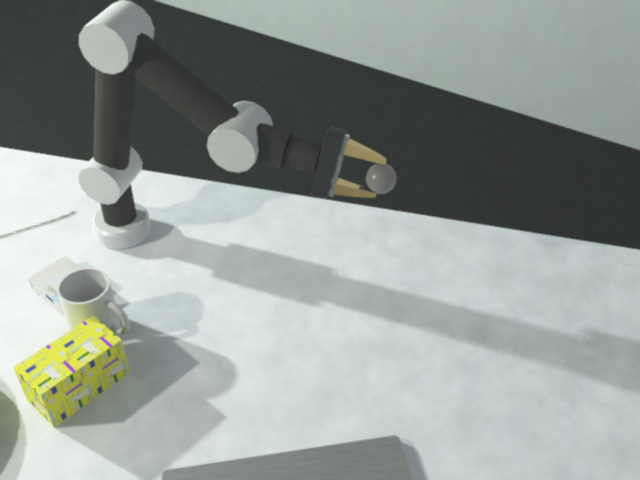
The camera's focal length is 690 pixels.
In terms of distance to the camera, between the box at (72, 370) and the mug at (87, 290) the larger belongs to the mug.
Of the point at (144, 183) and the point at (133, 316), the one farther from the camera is the point at (144, 183).
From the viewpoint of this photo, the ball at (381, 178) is 37.9 inches away.
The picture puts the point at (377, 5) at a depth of 122.5 inches.
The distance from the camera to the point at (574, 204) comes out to 101.1 inches.
